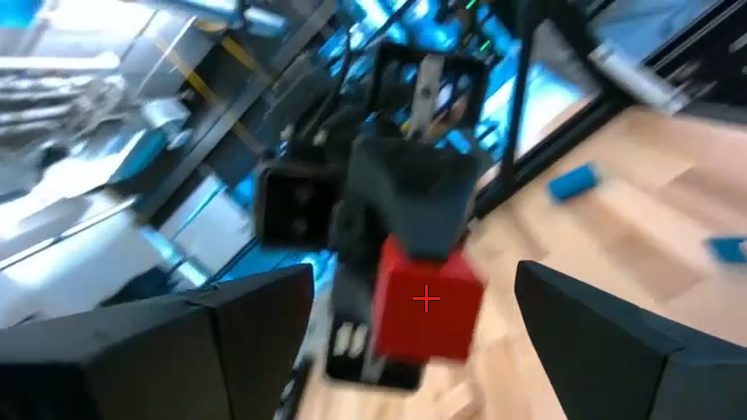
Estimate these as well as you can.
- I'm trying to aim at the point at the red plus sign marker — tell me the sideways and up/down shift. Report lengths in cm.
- 0.5 cm right, 0.7 cm down
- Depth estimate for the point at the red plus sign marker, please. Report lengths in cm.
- 11.4 cm
